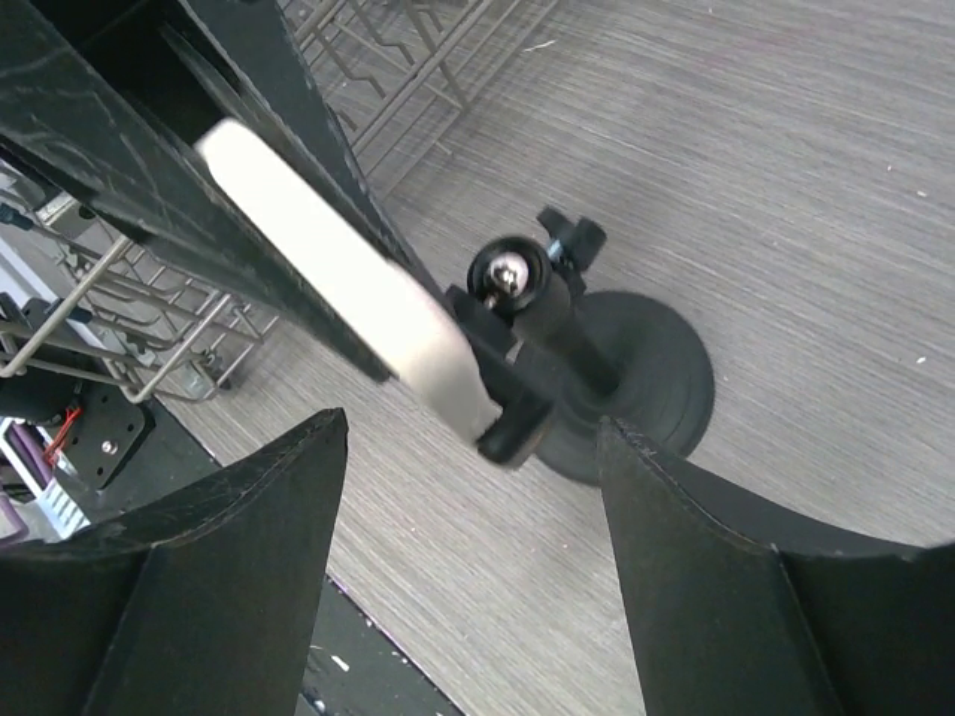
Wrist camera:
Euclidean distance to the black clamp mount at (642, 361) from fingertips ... 19.5 cm
